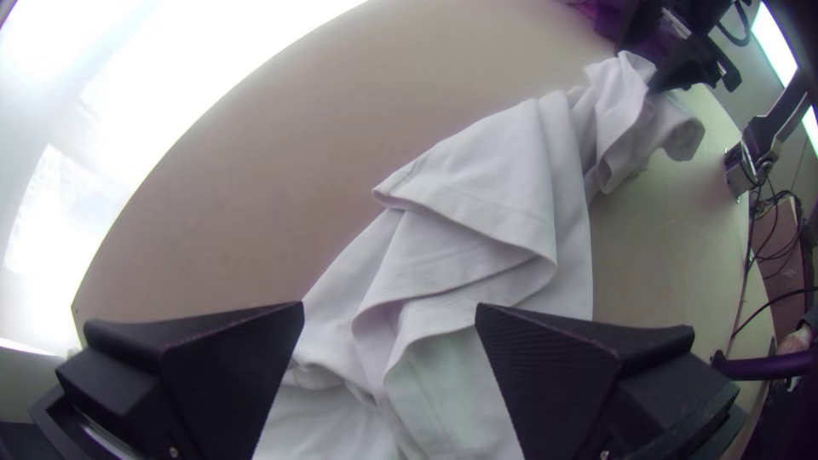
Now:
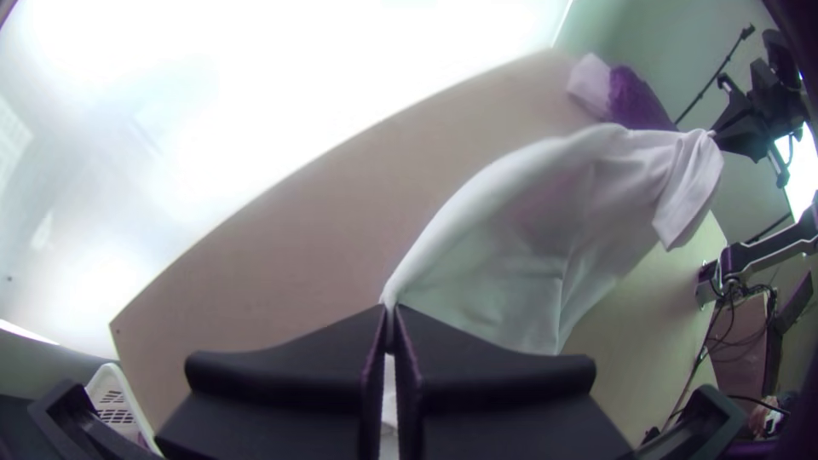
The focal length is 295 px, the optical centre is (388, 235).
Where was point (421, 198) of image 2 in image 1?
[360, 85]
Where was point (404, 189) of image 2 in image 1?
[340, 81]
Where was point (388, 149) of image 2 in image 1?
[323, 52]
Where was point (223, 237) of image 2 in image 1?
[157, 180]
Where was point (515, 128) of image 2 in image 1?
[469, 14]
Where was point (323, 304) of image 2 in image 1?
[249, 221]
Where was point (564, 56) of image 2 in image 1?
out of view
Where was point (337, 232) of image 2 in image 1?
[265, 139]
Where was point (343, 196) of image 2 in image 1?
[273, 104]
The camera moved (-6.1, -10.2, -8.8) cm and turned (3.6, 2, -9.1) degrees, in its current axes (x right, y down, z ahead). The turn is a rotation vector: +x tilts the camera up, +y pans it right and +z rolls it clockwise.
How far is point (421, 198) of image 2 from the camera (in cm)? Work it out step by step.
In image 1: (360, 85)
Lens distortion: too large to triangulate
Depth: about 39.7 cm
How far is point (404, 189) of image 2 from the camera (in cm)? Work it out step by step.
In image 1: (340, 81)
Lens distortion: too large to triangulate
Depth: about 40.2 cm
